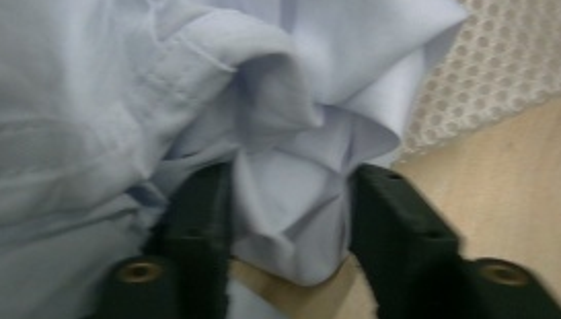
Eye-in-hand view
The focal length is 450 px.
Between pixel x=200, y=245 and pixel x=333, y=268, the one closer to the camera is pixel x=200, y=245.
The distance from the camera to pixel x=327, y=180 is 10 cm.
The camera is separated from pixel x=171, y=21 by 8 cm.
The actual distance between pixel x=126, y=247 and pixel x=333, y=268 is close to 4 cm.
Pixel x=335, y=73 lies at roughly 9 cm from the camera.
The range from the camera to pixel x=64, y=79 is 8 cm.
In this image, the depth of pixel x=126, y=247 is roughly 9 cm.
